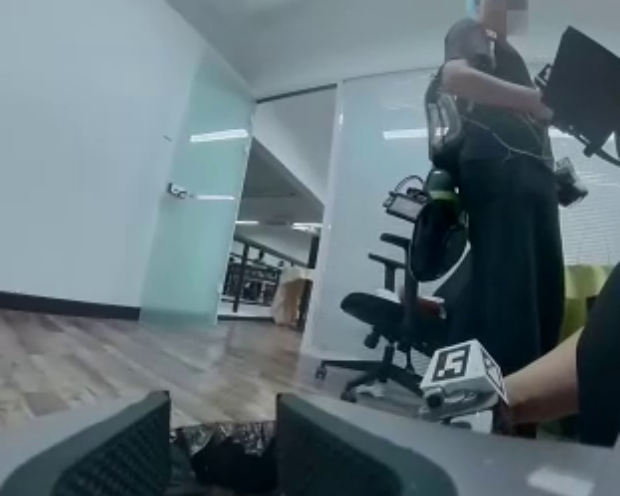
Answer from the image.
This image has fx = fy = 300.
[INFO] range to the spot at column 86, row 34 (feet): 4.3
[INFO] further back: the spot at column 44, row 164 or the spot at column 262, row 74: spot at column 262, row 74
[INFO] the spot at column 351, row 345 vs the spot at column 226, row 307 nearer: spot at column 351, row 345
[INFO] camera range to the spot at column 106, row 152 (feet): 5.2
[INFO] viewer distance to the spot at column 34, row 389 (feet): 1.8
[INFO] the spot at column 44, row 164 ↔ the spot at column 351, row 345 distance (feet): 7.8
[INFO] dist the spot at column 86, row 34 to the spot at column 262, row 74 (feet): 6.2
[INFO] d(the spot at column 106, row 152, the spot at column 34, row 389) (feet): 5.2
